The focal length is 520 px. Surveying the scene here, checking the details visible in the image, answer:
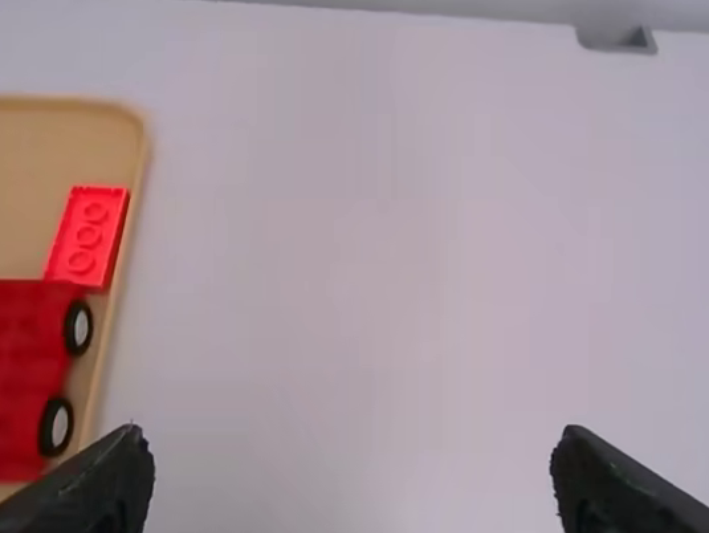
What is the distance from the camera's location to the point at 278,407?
26.0 centimetres

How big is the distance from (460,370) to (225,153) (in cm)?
19.9

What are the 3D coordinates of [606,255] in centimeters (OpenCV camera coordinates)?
(15.6, -0.7, 32.3)

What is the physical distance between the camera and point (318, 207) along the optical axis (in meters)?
0.320

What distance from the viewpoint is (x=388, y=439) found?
259 millimetres

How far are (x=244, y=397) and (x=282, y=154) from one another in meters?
0.159

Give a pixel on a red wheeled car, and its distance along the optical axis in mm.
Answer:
(3, 374), 228 mm

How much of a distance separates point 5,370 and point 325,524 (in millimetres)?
161

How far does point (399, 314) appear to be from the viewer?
29.1cm

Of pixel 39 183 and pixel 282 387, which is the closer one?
pixel 282 387

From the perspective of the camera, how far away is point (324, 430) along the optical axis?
25.7 centimetres

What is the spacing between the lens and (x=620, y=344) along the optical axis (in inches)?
11.63

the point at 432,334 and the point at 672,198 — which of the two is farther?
the point at 672,198

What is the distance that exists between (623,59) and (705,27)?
0.388 ft

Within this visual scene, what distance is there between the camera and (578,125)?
375mm

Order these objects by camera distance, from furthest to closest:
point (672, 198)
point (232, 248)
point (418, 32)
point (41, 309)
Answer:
1. point (418, 32)
2. point (672, 198)
3. point (232, 248)
4. point (41, 309)

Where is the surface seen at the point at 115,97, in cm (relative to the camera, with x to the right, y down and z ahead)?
(-16.3, -11.5, 34.8)

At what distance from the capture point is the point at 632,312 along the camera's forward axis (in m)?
0.306
